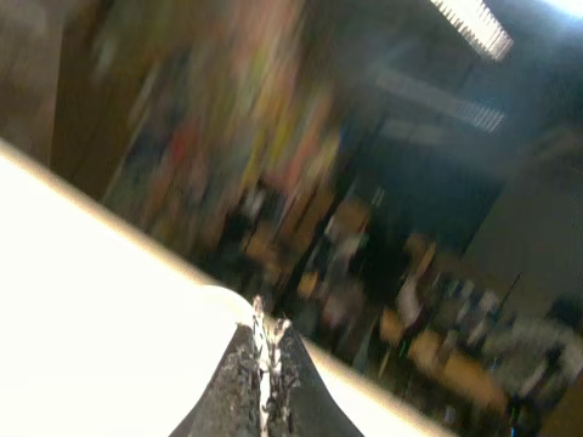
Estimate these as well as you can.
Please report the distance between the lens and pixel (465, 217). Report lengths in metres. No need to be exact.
Maybe 2.10 metres.
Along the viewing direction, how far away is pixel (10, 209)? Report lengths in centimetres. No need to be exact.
Pixel (10, 209) sits about 51 centimetres away.
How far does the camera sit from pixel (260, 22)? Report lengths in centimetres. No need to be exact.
It's roughly 196 centimetres from the lens.
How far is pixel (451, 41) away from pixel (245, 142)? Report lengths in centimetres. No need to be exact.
Close to 123 centimetres.
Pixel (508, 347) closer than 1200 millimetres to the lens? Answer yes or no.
No.
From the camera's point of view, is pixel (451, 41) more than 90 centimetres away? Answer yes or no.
Yes.
